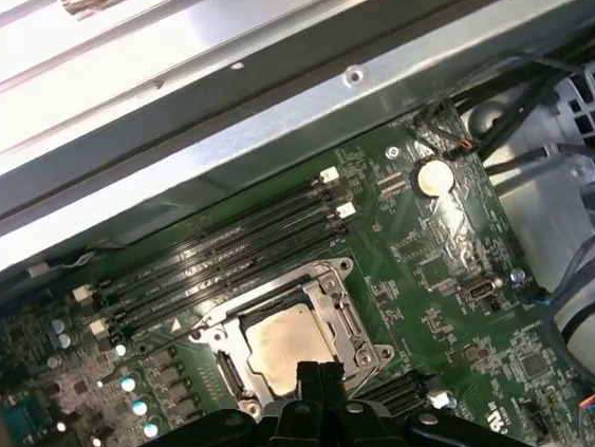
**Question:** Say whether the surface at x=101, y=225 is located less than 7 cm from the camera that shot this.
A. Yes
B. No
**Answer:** B

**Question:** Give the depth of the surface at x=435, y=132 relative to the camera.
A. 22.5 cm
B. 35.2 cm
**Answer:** A

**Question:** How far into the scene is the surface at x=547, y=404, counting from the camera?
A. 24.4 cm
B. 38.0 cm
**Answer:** A

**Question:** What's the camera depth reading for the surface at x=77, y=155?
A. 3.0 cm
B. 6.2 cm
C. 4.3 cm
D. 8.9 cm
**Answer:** D

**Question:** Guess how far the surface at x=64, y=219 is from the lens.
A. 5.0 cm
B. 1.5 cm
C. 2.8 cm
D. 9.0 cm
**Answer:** D

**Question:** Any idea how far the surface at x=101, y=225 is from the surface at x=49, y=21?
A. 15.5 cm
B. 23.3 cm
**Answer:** B

